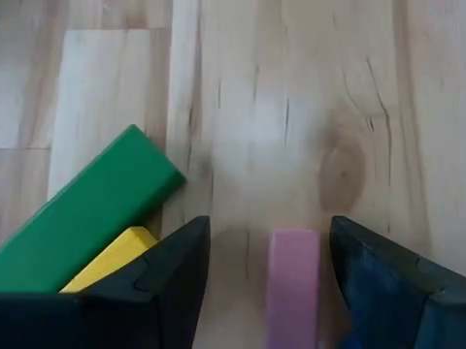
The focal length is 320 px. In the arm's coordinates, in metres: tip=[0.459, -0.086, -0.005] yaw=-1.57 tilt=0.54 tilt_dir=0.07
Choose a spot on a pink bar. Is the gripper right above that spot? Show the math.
Pink bar: pixel (294, 280)
Where the gripper would land: (273, 232)
Offset right in the picture ≈ 0.007 m
Offset up in the picture ≈ -0.016 m
Picture right, in the arm's axes = (cos(yaw), sin(yaw)) = (cos(-1.57), sin(-1.57)) = (0.001, -1.000)
Picture up, in the arm's axes = (-sin(yaw), cos(yaw)) = (1.000, 0.001)
Move = offset right × picture right + offset up × picture up = 0.007 × (0.001, -1.000) + (-0.016) × (1.000, 0.001) = (-0.016, -0.007) m
New position = tip + move = (0.459, -0.086) + (-0.016, -0.007) = (0.443, -0.093) m
Distance to move = √((-0.016)² + (-0.007)²) = 0.017 m
Lined up (within 0.02 m)? 0.017 < 0.02, so yes
